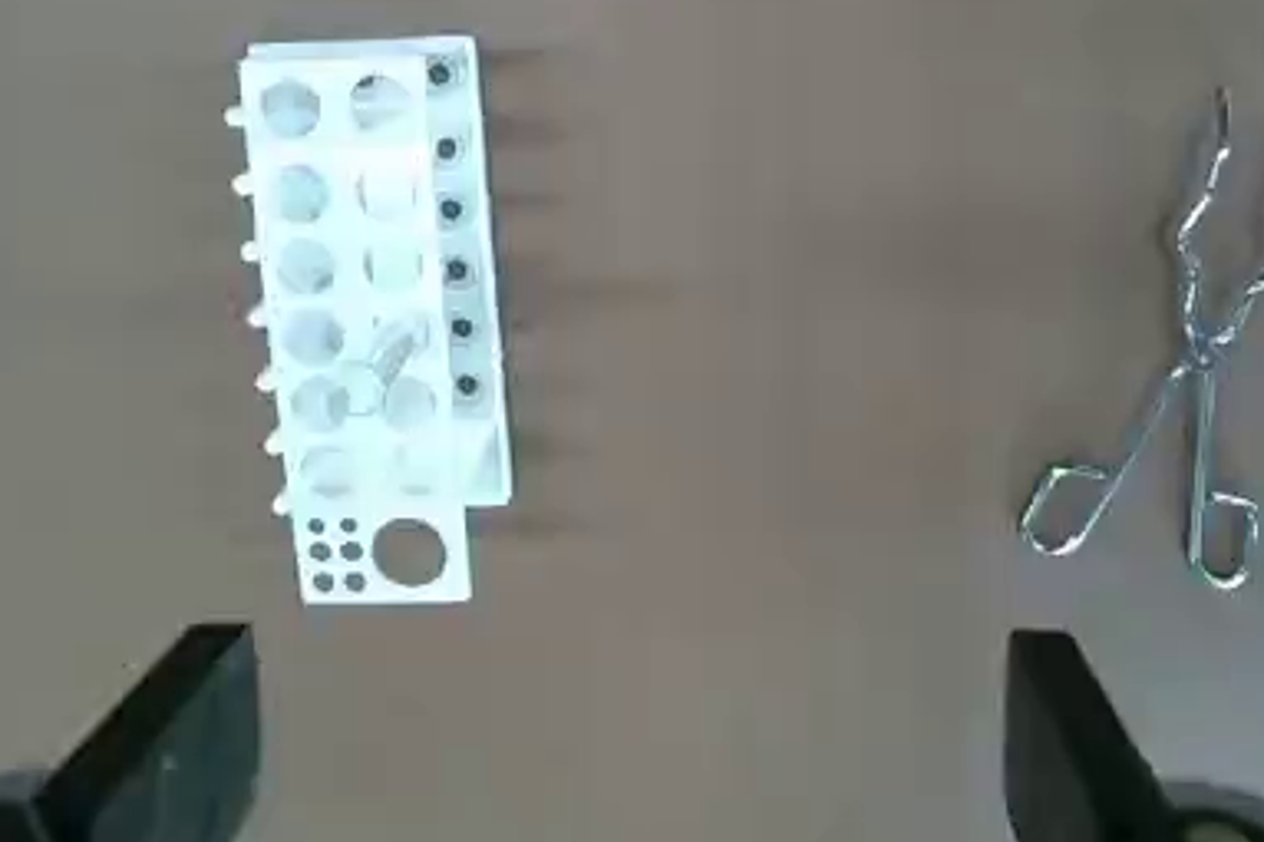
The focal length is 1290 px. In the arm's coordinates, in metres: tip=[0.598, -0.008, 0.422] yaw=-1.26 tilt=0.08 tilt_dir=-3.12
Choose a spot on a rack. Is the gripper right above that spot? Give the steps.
Rack: pixel (377, 315)
Going straight down, the gripper lands at: (728, 151)
Gap right in the image ~ -0.134 m
Gap up in the image ~ -0.050 m
Image right, in the arm's axes = (cos(yaw), sin(yaw)) = (cos(-1.26), sin(-1.26)) = (0.306, -0.952)
Image up, in the arm's axes = (-sin(yaw), cos(yaw)) = (0.952, 0.306)
Move = gap right * image right + gap up * image up = -0.134 * (0.306, -0.952) + (-0.050) * (0.952, 0.306) = (-0.089, 0.112) m
Target = tip + move = (0.598, -0.008) + (-0.089, 0.112) = (0.509, 0.104) m
Distance to move = sqrt((-0.089)**2 + 0.112**2) = 0.143 m
Lined up (within 0.02 m)? 0.143 >= 0.02, so no
